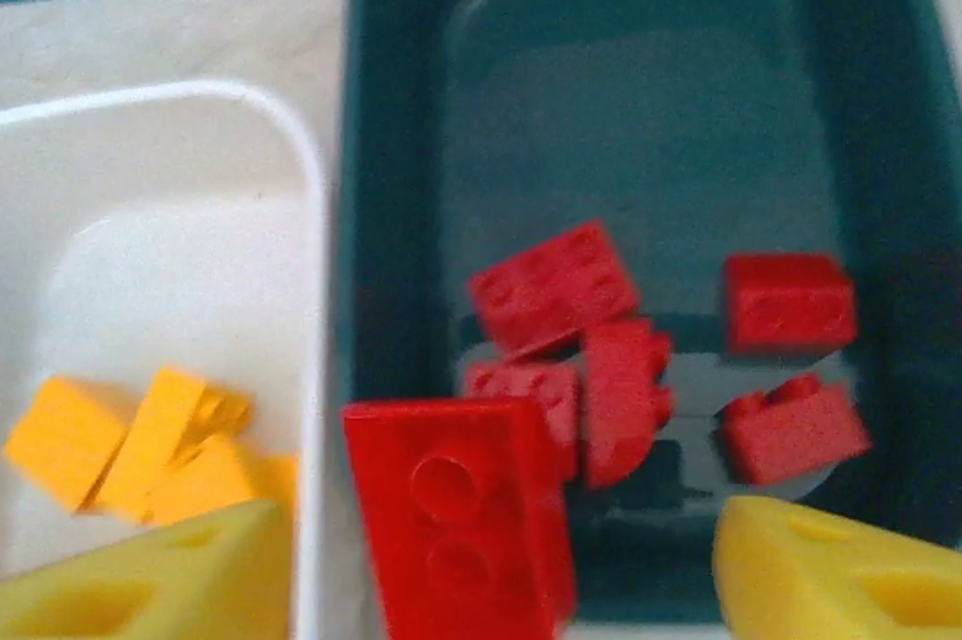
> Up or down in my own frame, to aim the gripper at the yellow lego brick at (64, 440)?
down
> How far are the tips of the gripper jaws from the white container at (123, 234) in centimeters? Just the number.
25.5
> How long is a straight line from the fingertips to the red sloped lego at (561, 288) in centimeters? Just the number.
14.1
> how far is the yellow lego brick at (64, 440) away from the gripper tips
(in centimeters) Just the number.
20.0
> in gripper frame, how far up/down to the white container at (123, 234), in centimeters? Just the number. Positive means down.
4.0
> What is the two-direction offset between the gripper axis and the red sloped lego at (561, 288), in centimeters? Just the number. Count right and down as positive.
(2.1, 3.3)
